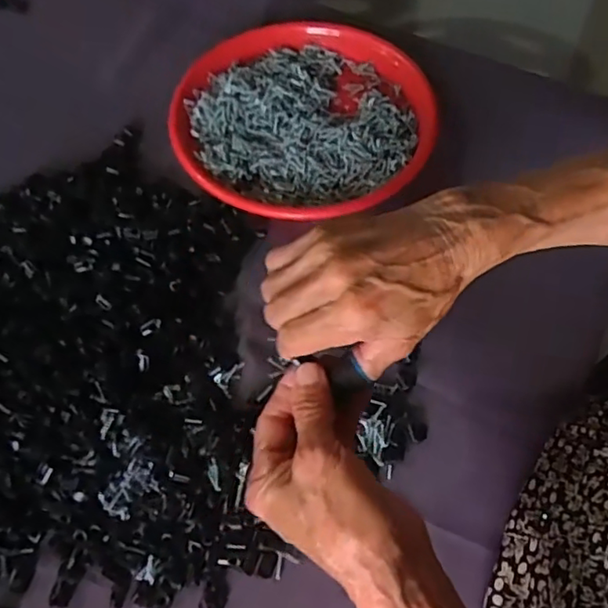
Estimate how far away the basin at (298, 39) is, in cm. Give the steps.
Endpoints: (168, 122), (439, 122)
True size: about 25.4 cm
Size in the image = 439 - 168 = 271 px
Focal length: about 590 px
Distance = focal length * true size / size in the image = 590 * 25.4 / 271 = 55.3 cm
